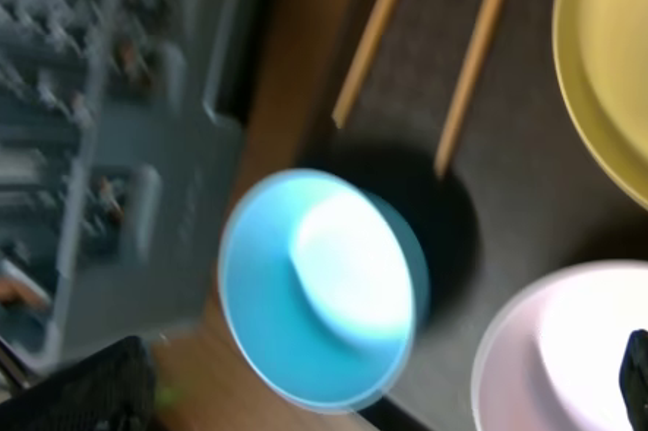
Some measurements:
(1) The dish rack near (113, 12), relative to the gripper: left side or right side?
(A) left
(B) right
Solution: (A)
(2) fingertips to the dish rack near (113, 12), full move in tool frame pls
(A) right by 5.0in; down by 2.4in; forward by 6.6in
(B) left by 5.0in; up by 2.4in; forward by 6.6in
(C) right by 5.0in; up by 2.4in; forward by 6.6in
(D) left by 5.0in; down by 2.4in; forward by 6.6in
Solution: (B)
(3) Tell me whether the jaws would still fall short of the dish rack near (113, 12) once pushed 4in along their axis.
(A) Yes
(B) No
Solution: (A)
